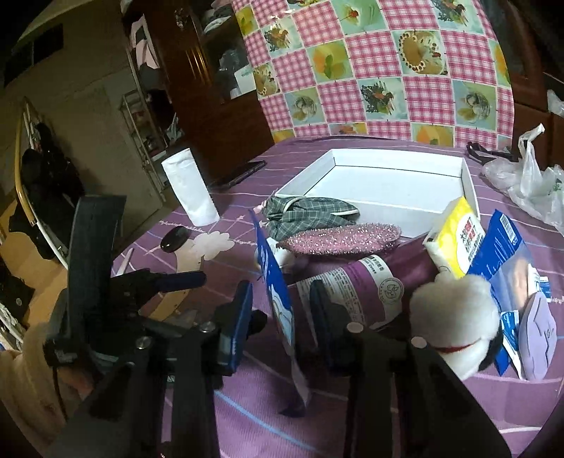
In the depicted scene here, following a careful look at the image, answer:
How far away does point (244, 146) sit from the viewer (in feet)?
2.888

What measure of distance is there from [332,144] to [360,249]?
48.7 cm

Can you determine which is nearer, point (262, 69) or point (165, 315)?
point (165, 315)

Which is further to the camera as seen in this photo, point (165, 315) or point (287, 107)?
point (287, 107)

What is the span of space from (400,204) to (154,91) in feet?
5.069

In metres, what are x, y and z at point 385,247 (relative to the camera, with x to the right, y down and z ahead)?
(0.080, 0.011, 0.150)

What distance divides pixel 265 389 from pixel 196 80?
1134 millimetres

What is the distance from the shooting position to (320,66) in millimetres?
461

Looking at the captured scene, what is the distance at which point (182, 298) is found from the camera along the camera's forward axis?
243 millimetres

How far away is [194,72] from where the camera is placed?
0.753m

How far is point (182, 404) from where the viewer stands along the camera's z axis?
39mm

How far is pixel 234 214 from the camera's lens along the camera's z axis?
0.386 meters

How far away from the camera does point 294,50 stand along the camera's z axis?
1.509 ft

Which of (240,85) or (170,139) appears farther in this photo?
(170,139)

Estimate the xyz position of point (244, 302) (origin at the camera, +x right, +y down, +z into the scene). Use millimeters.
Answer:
(-16, 32, 95)

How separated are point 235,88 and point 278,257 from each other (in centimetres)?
84.7

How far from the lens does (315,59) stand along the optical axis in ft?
1.488

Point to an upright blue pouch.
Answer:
(279, 302)
